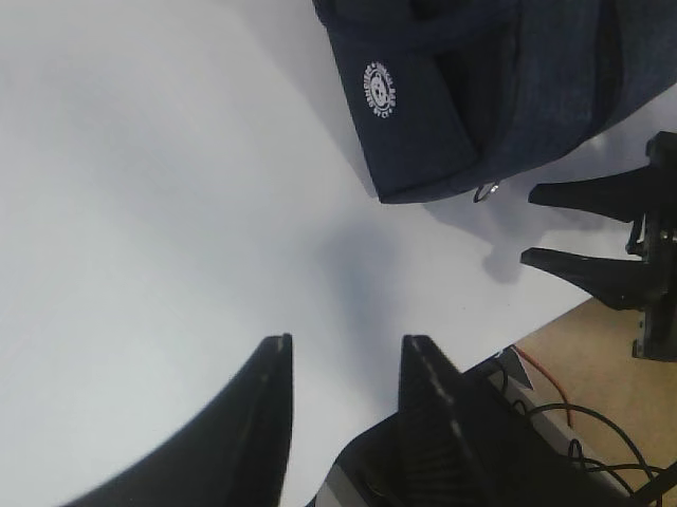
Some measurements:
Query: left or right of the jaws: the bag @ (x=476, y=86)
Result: Right
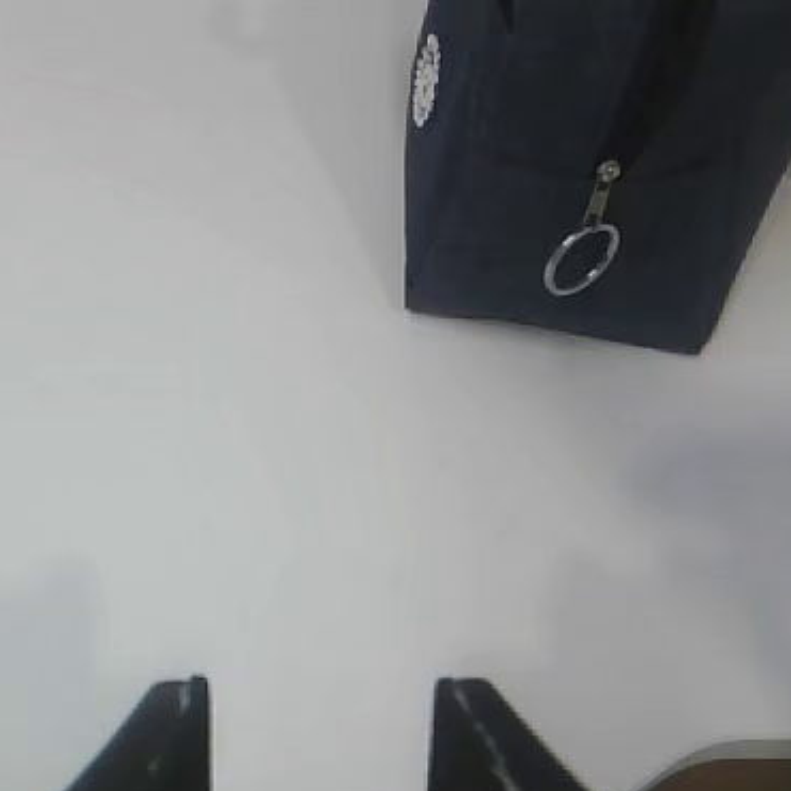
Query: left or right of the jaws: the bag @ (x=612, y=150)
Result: Right
